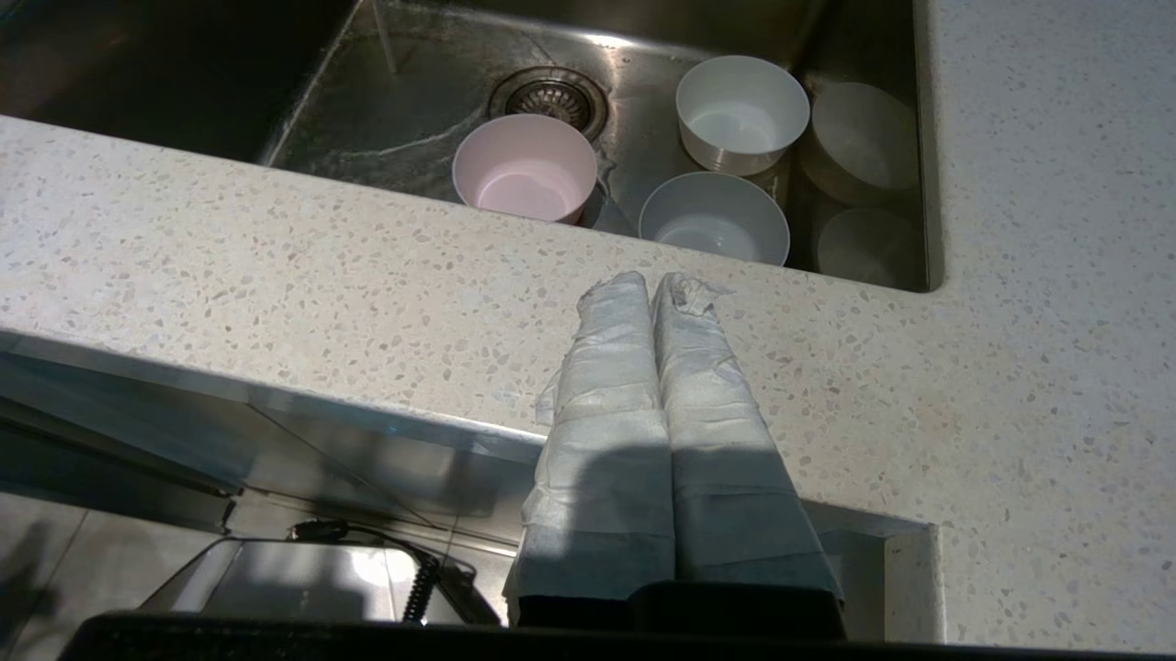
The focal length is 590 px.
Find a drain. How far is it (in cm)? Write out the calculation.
Position in the image: (557, 93)
Endpoints: (498, 86), (606, 110)
Span in the image = √((606 - 498)² + (110 - 86)²) = 111 px
Physical span ≈ 11.8 cm
Distance = focal length · physical span / span in the image = 590 · 11.8 / 111 = 62.7 cm
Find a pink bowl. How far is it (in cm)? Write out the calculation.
Position in the image: (525, 162)
Endpoints: (457, 151), (596, 178)
Span in the image = √((596 - 457)² + (178 - 151)²) = 142 px
Physical span ≈ 13.3 cm
Distance = focal length · physical span / span in the image = 590 · 13.3 / 142 = 55.3 cm
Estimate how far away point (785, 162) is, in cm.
57.4
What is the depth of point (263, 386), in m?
0.209
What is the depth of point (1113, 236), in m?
0.265
